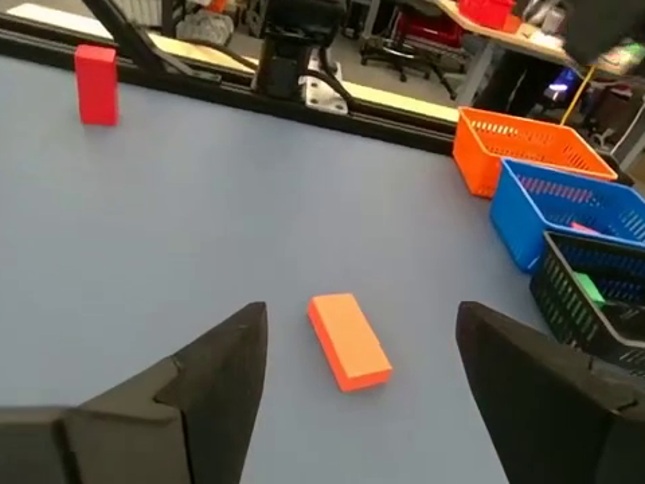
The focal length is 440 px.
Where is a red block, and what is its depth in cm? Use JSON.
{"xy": [93, 58], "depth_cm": 35.9}
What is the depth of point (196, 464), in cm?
6.2
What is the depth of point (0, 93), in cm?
39.2
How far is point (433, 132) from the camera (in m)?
0.534
